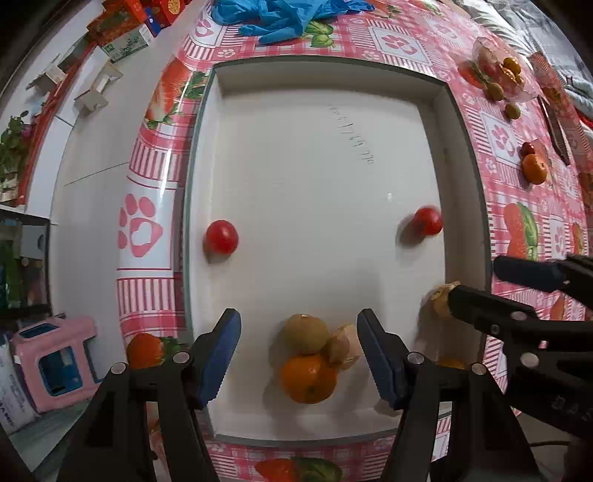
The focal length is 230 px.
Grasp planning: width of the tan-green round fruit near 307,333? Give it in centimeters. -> My estimate is 2.9 centimeters.
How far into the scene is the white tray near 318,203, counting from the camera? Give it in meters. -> The depth is 0.160 meters.
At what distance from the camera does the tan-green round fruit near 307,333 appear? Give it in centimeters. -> About 13.4 centimeters from the camera.
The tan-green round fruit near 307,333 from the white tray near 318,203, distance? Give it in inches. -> 3.5 inches or so.
